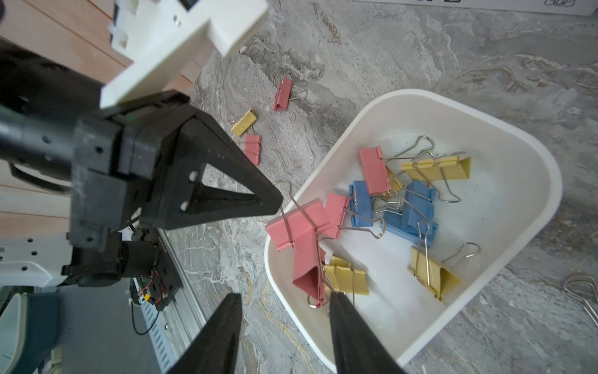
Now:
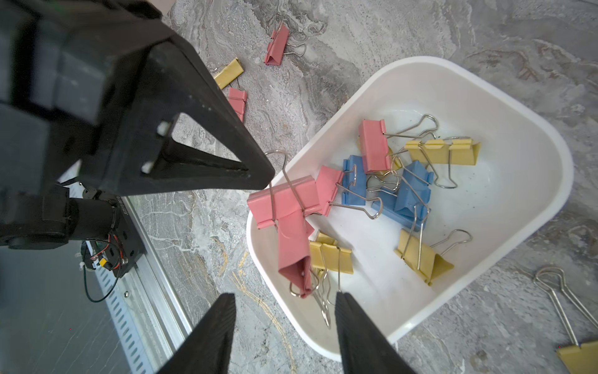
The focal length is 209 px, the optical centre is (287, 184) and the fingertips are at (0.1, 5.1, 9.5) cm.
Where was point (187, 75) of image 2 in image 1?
[205, 137]
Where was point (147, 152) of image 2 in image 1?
[184, 195]
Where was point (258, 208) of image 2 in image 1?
[275, 232]
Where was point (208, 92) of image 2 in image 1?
[222, 145]
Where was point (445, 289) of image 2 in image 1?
[451, 303]
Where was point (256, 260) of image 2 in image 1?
[272, 280]
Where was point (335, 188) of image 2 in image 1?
[343, 212]
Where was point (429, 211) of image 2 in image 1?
[435, 226]
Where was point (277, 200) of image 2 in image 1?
[290, 223]
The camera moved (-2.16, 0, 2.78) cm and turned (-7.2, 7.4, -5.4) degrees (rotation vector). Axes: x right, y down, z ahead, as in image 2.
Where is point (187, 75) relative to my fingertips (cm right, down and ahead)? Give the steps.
In image 1: (205, 137)
Lens distortion: small, but non-square pixels can throw off triangulation
Estimated depth ≈ 7.8 cm
Right of the camera ≈ -3.7 cm
Down from the camera ≈ -3.8 cm
Offset = (right, down, depth) - fingertips = (-3.7, -3.8, 7.8) - (0.1, 5.1, 9.5) = (-3.8, -8.9, -1.7) cm
Between the fingers? no
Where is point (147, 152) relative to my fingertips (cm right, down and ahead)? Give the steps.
In image 1: (184, 195)
Lens distortion: small, but non-square pixels can throw off triangulation
Estimated depth ≈ 8.8 cm
Right of the camera ≈ -5.8 cm
Down from the camera ≈ -1.2 cm
Offset = (right, down, depth) - fingertips = (-5.8, -1.2, 8.8) - (0.1, 5.1, 9.5) = (-5.9, -6.3, -0.7) cm
Between the fingers? no
